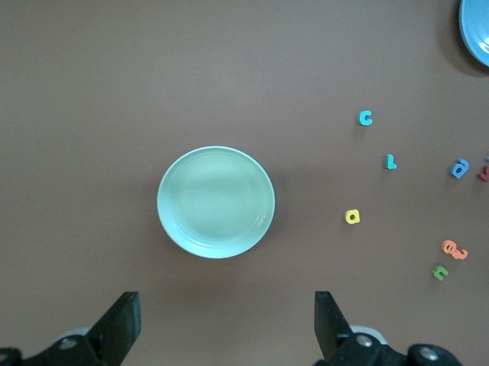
What distance is the green plate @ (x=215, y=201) from the robot's fingertips in cm? Answer: 36.0
